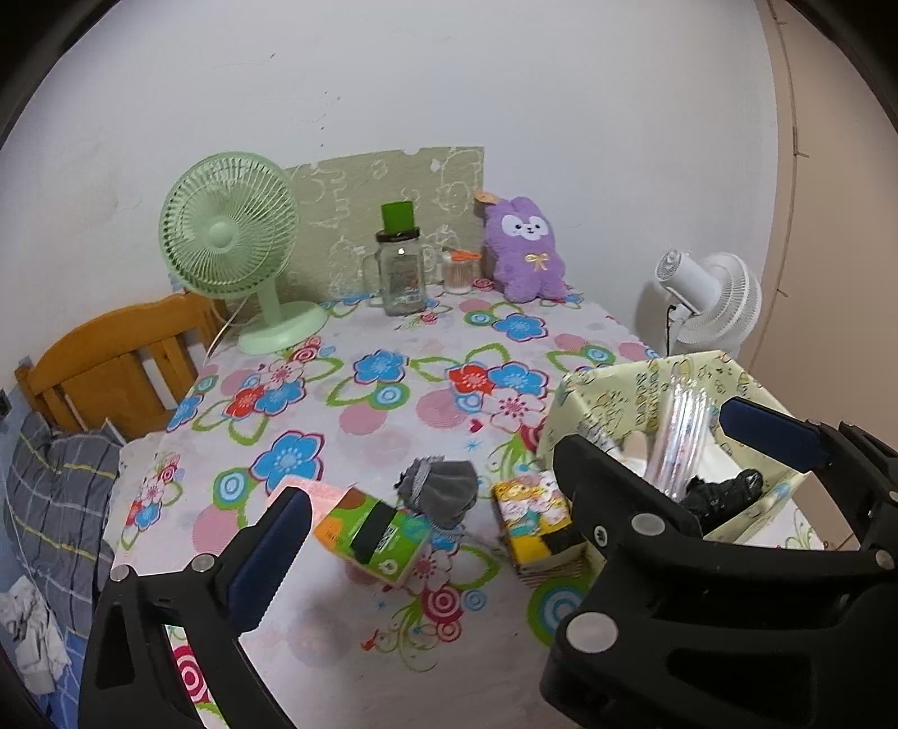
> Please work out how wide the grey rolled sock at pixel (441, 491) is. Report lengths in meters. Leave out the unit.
0.056
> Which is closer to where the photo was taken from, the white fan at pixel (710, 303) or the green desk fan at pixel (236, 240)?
green desk fan
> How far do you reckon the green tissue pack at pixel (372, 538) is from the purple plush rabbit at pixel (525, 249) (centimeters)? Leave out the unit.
52.1
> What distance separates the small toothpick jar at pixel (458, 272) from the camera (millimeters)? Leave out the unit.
605
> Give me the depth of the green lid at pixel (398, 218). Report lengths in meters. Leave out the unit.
0.483
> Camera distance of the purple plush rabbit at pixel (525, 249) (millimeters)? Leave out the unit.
560
